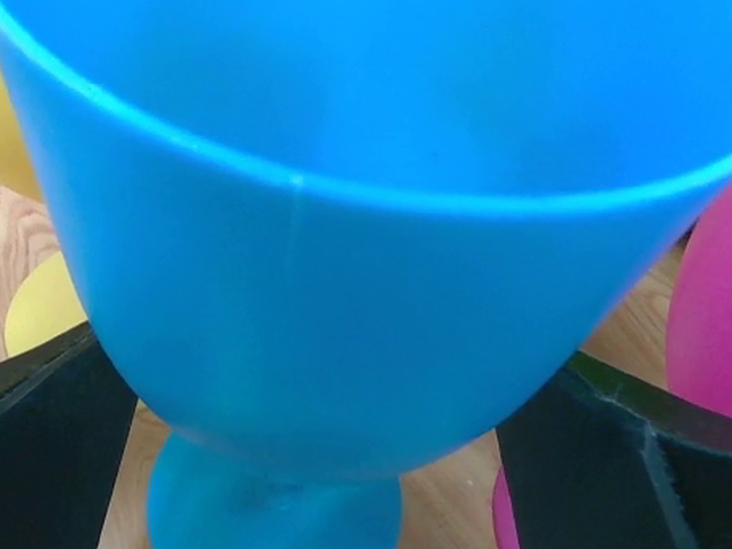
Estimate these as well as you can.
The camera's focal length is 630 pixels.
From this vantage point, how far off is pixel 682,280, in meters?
about 0.129 meters
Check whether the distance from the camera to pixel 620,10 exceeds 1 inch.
yep
